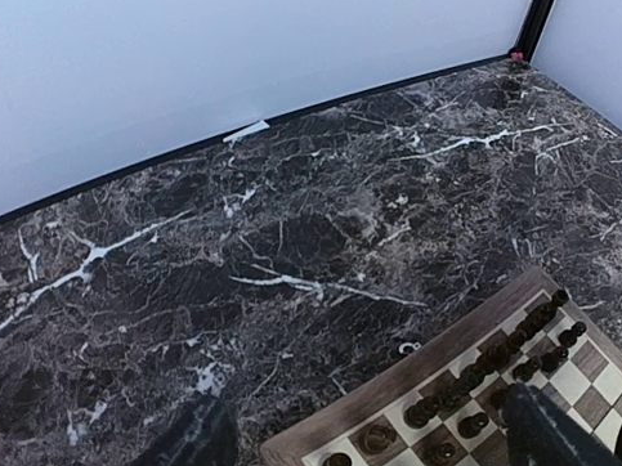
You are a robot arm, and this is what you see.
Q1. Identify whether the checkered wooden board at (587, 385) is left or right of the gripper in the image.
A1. Right.

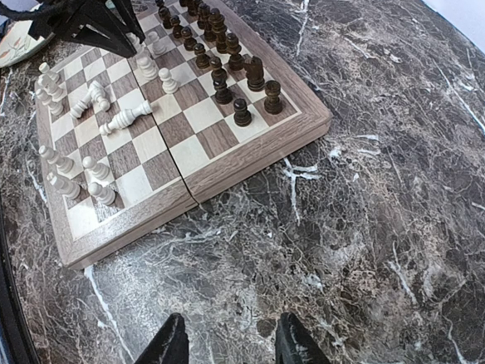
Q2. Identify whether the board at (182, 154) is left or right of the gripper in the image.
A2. Left.

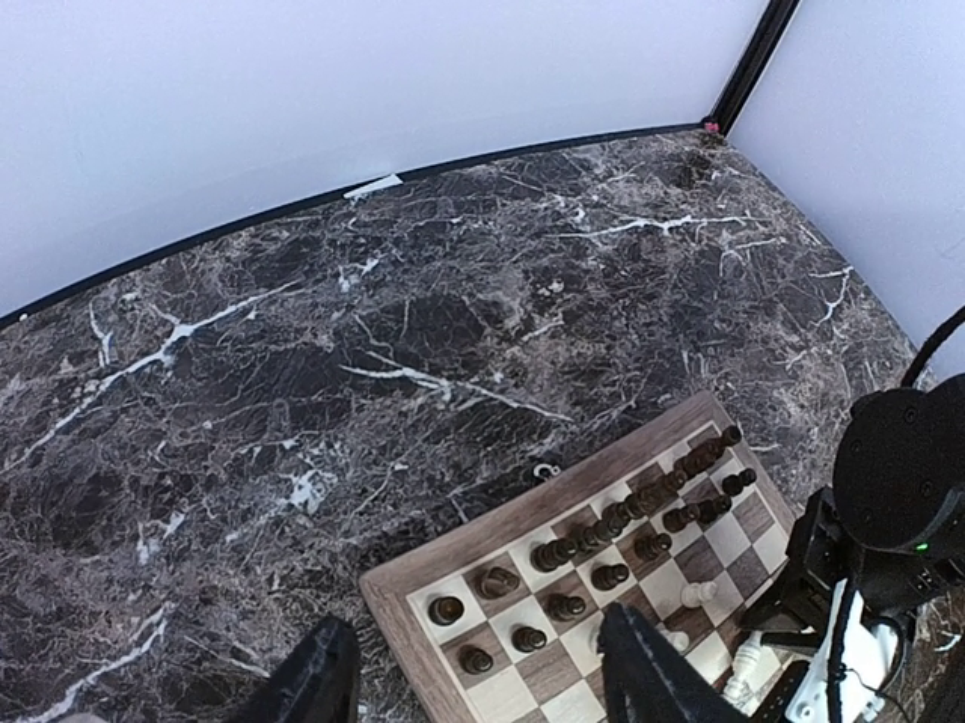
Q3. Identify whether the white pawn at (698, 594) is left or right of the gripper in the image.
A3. Right.

